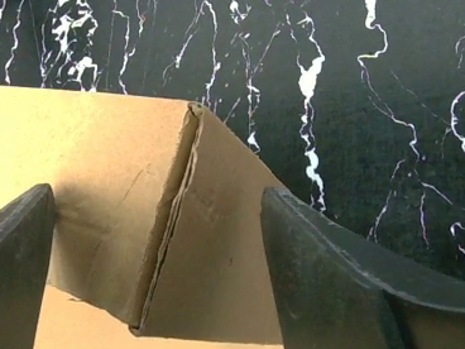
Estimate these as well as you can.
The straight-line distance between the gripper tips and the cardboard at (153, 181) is 1.6 centimeters.
